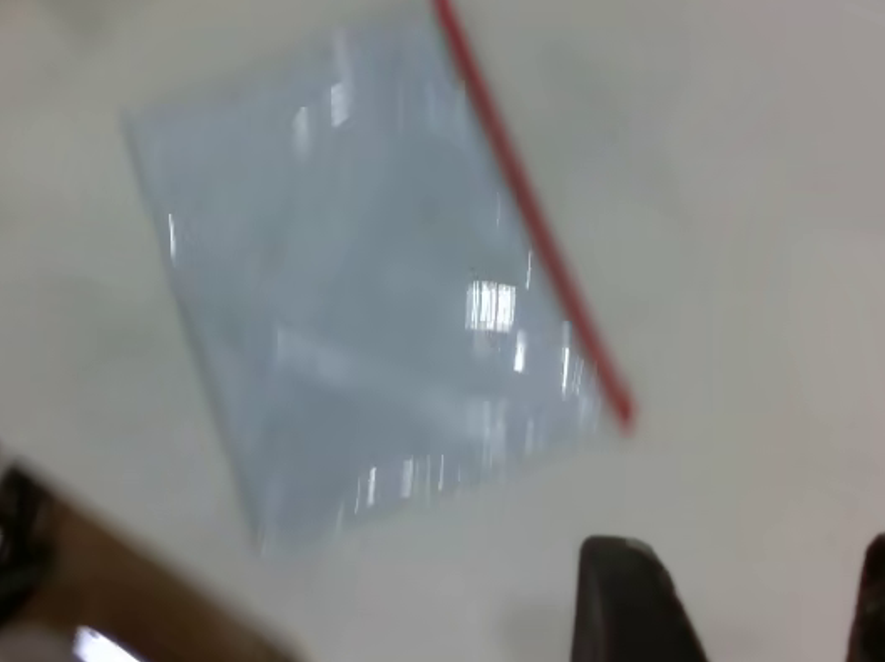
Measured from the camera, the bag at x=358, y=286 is 63.0 cm away.
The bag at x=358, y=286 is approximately 23.1 cm in width.
